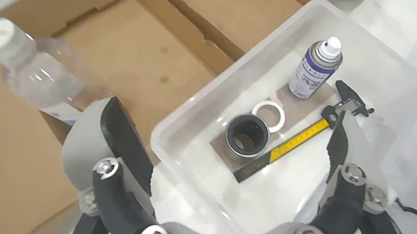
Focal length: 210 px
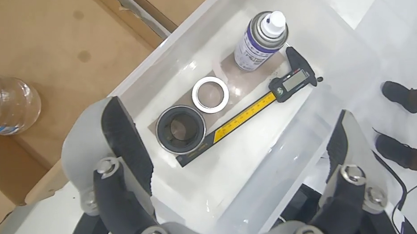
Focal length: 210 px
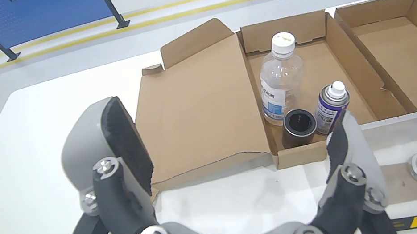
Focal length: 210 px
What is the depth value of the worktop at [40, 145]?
About 0.481 metres.

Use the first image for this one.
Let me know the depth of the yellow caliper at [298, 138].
0.307 metres from the camera.

